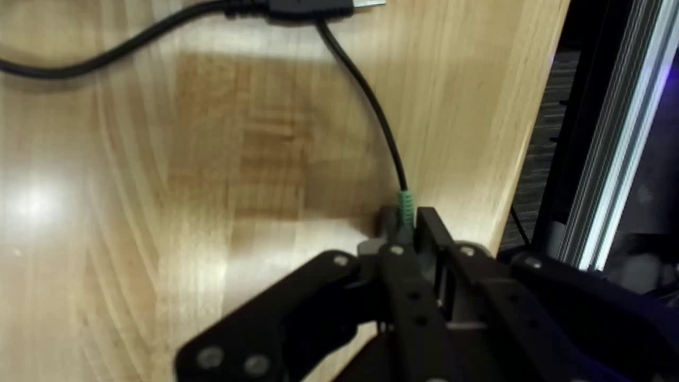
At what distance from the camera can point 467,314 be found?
0.108m

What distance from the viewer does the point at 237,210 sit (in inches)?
6.38

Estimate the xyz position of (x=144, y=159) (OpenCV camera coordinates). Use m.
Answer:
(-0.075, -0.012, 0.149)

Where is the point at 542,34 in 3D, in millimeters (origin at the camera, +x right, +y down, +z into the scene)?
(89, -69, 172)

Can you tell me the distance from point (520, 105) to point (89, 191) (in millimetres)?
184

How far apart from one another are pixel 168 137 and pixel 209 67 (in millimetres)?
31

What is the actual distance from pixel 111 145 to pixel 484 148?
0.511 feet

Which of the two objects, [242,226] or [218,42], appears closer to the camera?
[218,42]

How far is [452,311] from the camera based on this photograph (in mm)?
125

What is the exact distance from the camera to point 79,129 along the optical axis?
14.1cm

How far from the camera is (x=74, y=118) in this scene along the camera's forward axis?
14.0 cm

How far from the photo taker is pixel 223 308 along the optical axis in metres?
0.172

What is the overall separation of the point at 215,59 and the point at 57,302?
11.5cm

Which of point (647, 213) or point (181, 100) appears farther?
point (647, 213)

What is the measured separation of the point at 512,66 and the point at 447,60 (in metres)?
0.031

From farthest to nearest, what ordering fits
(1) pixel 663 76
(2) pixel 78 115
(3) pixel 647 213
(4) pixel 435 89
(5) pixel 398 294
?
1. (3) pixel 647 213
2. (1) pixel 663 76
3. (4) pixel 435 89
4. (2) pixel 78 115
5. (5) pixel 398 294

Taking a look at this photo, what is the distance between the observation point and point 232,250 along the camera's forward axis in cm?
16.6

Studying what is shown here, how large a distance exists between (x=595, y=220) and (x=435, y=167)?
0.225 metres

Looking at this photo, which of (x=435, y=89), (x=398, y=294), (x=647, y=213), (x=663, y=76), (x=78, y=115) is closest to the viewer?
(x=398, y=294)

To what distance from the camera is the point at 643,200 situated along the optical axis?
35.0 centimetres

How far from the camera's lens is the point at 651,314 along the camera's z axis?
3.79 inches

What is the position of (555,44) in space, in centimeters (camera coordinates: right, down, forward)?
(9.7, -6.6, 17.5)
